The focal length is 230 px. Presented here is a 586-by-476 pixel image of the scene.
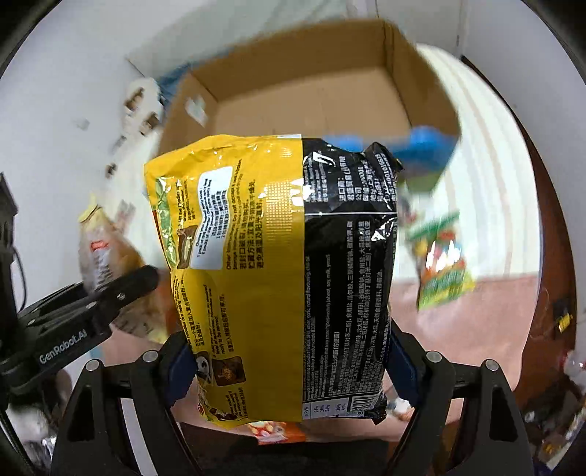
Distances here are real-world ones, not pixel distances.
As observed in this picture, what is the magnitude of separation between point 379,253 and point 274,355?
5.5 centimetres

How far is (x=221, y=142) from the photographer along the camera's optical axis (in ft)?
0.261

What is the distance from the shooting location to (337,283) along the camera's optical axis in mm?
75

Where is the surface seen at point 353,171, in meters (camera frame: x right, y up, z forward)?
(0.022, 0.029, 0.074)

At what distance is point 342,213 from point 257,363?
66 mm

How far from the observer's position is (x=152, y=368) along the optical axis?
2.42 inches

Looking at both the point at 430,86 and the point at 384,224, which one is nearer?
the point at 384,224

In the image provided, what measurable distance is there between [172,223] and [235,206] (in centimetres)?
2.9

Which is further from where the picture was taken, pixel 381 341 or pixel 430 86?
pixel 430 86

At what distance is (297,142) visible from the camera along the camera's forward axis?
0.077 meters

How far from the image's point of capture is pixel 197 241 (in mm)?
77

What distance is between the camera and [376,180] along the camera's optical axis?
2.88 inches

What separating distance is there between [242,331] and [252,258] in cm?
2.9

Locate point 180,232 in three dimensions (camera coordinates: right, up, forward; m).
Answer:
(-0.043, 0.008, 0.079)

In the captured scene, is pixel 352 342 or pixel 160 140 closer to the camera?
pixel 352 342

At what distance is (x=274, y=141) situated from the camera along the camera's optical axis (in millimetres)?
78

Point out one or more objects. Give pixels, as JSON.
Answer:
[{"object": "box", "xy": [300, 55]}, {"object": "blue pack", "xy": [429, 147]}, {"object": "biscuit bag", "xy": [106, 256]}, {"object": "green snack bag", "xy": [440, 260]}]

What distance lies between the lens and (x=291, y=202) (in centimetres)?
7.2
